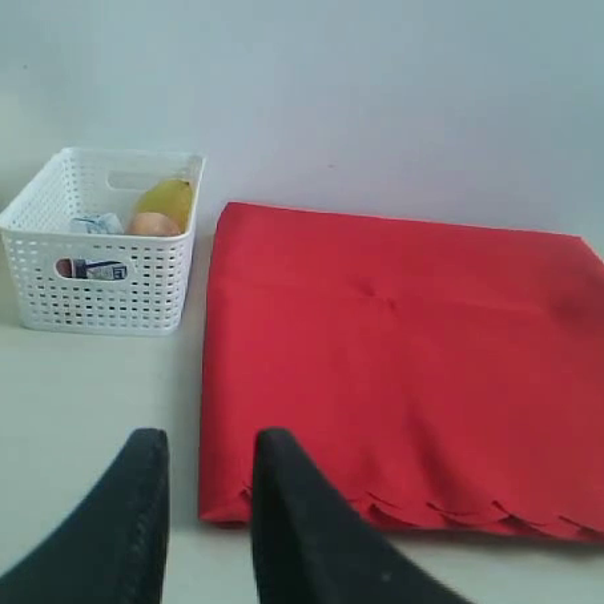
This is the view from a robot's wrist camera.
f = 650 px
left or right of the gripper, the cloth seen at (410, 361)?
I'm going with right.

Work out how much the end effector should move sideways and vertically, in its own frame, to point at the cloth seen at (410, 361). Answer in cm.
To line the gripper up with the cloth seen at (410, 361) in its own frame, it should move 15.1 cm to the right and 14.0 cm down.

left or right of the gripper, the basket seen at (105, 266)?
I'm going with left.

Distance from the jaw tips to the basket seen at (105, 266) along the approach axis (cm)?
Estimated 36.4 cm.

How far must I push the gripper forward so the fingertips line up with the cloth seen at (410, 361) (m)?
0.330 m.

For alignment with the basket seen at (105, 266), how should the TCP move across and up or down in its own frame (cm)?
Go 7.3 cm to the left and 7.8 cm down.

